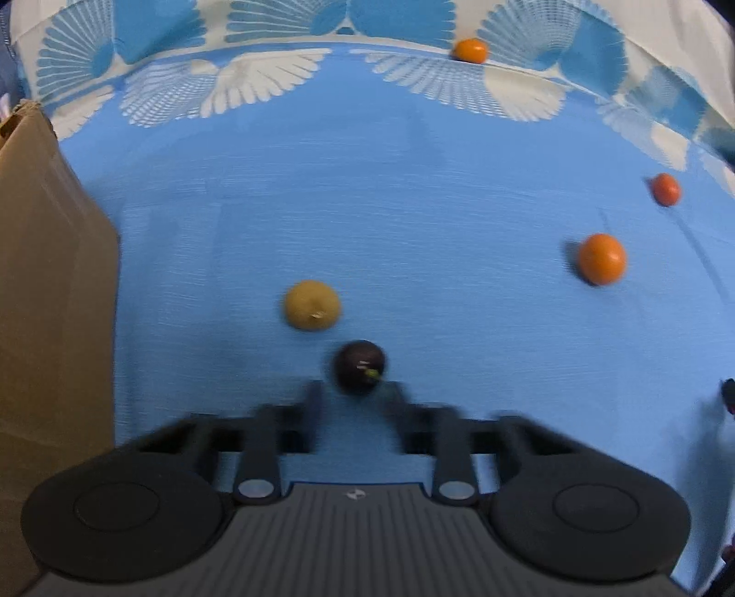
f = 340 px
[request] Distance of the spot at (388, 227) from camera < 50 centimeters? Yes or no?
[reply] Yes
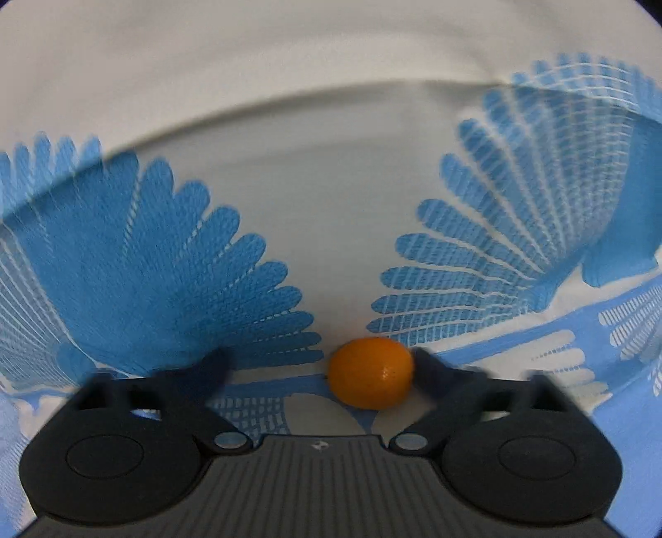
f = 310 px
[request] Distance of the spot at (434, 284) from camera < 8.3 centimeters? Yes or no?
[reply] No
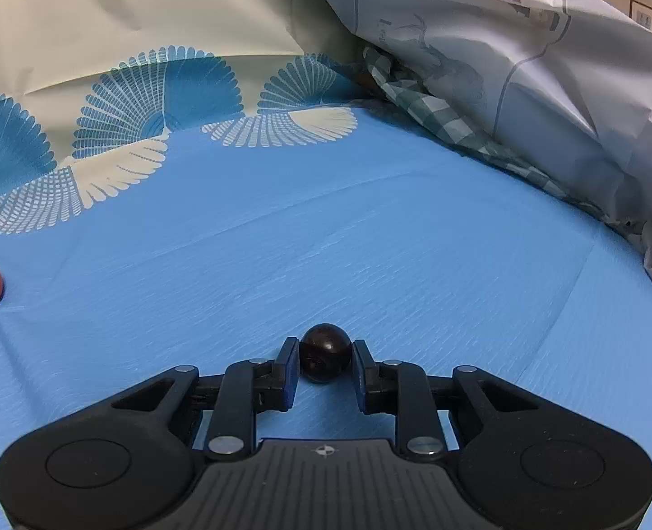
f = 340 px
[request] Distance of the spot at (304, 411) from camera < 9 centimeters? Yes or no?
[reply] No
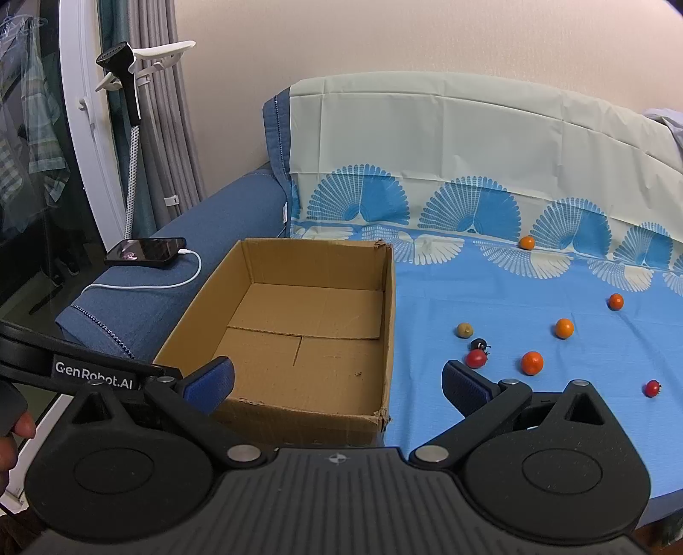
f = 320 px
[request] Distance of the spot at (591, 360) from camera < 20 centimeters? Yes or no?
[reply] No
